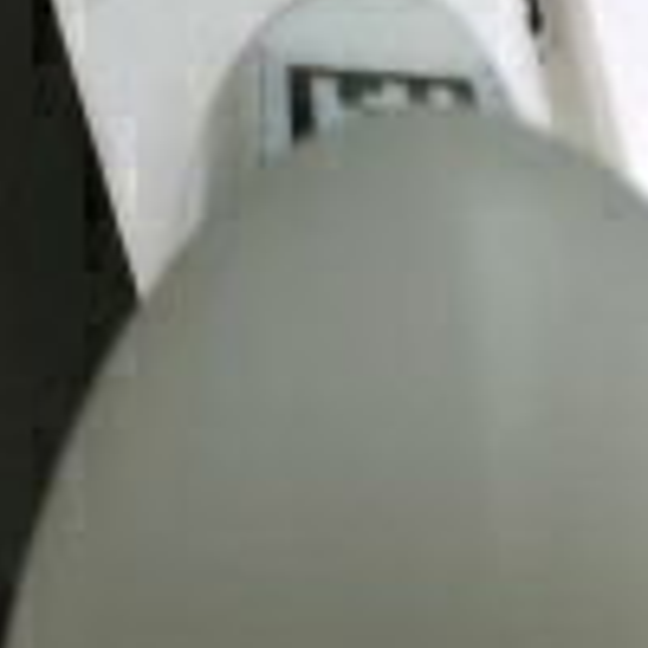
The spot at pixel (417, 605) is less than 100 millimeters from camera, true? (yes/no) Yes.
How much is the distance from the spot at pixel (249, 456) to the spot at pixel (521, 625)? The distance from the spot at pixel (249, 456) to the spot at pixel (521, 625) is 19 millimeters.
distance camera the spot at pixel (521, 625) From where the picture was taken, the spot at pixel (521, 625) is about 66 millimeters away.
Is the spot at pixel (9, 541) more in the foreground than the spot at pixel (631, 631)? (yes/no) No.
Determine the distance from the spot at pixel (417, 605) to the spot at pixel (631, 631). As the crow flies, the spot at pixel (417, 605) to the spot at pixel (631, 631) is 14 millimeters.
